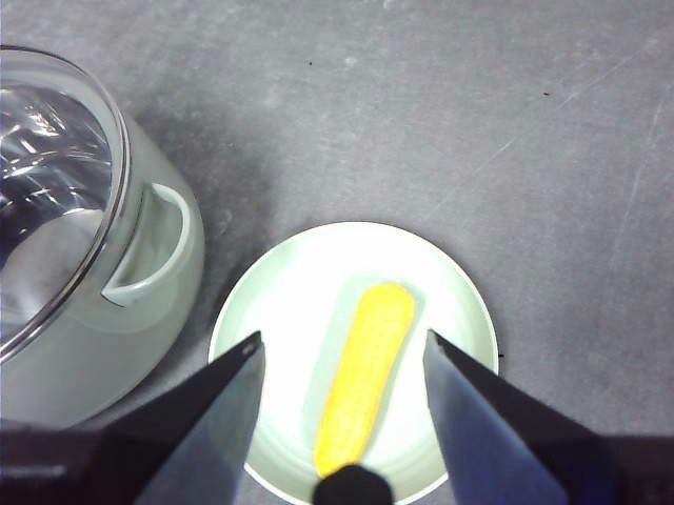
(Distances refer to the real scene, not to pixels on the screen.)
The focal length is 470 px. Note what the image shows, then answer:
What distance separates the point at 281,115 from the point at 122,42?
21.5 cm

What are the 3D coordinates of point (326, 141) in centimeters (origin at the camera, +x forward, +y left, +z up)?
(43.6, 1.7, 10.1)

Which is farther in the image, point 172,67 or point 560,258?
point 172,67

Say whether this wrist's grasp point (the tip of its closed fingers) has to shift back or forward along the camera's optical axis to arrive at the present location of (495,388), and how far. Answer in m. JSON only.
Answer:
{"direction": "back", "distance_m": 0.037}

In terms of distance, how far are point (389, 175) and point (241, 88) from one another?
0.180 metres

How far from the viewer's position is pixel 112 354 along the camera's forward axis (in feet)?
0.940

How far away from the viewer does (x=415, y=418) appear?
0.327 metres

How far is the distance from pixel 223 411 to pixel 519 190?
13.86 inches

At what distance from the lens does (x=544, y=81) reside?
0.436 meters

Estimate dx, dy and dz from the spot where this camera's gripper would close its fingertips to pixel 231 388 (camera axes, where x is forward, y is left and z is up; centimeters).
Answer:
(-3.6, 2.3, -0.2)

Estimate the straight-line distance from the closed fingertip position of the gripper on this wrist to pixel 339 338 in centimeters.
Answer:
22.4

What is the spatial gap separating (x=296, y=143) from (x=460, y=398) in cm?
36.8

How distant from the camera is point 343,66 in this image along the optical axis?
1.544ft

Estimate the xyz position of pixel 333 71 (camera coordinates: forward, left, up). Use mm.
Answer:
(470, 12, 178)

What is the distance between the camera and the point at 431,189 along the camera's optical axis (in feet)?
1.325

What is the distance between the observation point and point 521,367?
1.106ft

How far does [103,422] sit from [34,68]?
25.5 centimetres

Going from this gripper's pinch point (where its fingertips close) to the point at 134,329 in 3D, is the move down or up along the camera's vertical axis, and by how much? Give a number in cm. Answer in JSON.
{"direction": "down", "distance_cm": 2.2}

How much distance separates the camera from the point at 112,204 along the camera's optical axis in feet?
0.851

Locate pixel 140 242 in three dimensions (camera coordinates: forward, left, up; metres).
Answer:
(0.276, 0.118, 0.005)

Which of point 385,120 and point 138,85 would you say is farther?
point 138,85

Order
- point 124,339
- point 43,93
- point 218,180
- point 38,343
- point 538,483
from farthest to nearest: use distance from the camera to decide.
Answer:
point 218,180, point 43,93, point 124,339, point 38,343, point 538,483

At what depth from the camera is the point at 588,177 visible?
39.1 cm

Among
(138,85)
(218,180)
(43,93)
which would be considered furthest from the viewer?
(138,85)

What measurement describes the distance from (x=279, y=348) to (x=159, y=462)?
289 mm

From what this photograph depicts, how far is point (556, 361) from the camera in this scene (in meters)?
0.336

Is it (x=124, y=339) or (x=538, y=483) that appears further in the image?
(x=124, y=339)
